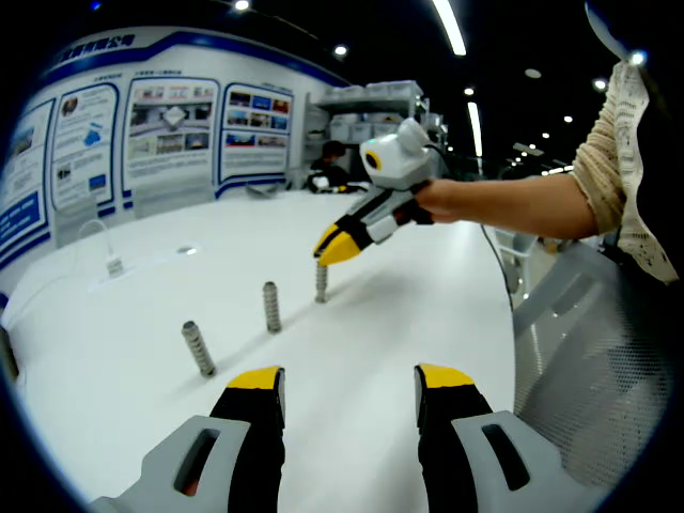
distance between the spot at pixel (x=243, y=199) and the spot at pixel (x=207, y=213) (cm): 30.4
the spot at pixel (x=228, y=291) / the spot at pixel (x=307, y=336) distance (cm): 14.3
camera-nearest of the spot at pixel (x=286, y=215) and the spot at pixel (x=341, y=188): spot at pixel (x=286, y=215)
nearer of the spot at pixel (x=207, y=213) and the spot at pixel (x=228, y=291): spot at pixel (x=228, y=291)
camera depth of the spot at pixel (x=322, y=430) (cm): 13.3
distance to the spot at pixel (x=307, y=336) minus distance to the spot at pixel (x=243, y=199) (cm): -78.3
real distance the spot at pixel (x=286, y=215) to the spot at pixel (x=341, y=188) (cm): 69.7
